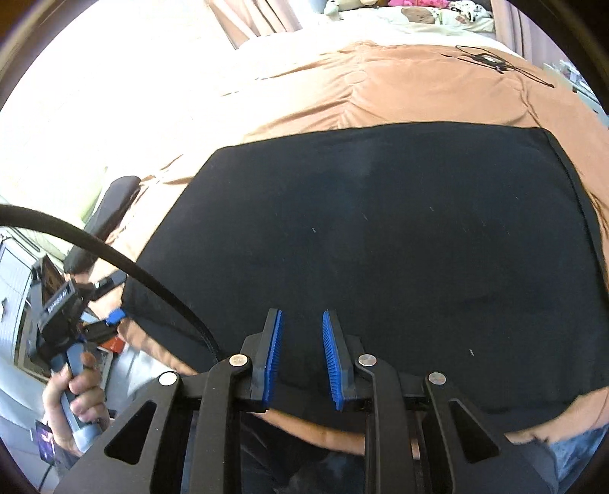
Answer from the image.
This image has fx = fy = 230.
Does pixel (219,156) lie beyond 600 mm of the camera? Answer yes or no. no
quick q: pixel (201,133) under 1000 mm from the cam? Answer yes or no. yes
How much distance lies between pixel (372,279) and pixel (344,399), point to point, in mm? Tell me briefly. They're about 105 mm apart.
Less than 91 mm between the lens and pixel (464,152)? Answer yes or no. no
Say how far pixel (353,286) is from pixel (219,156). [mm] Tell me briefly. My estimate is 275 mm.
Give the range difference of pixel (331,358) relative to pixel (344,399). [mm] Tell me briefly. It's 20 mm farther away.
Is pixel (372,279) less than 70 mm away from where the picture was taken? Answer yes or no. no
How far into the scene is pixel (353,286), counting from the camera, in mm? Tell me briefly. The camera is 164 mm from pixel (353,286).
